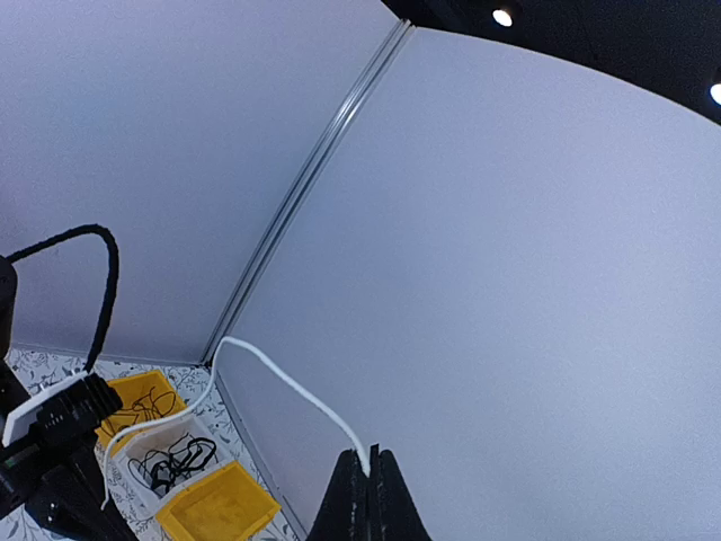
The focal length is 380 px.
Operator: How far back from the lens is the pale tray at 135,442?
Robot: 51 cm.
Operator: How far back from the lens is point 414,469?
Robot: 53 cm.
Operator: How far back from the lens is point 177,283?
Robot: 78 cm.
Operator: How far back from the lens is point 602,180?
Robot: 43 cm.
Operator: How far back from the lens is point 141,203?
Robot: 64 cm.
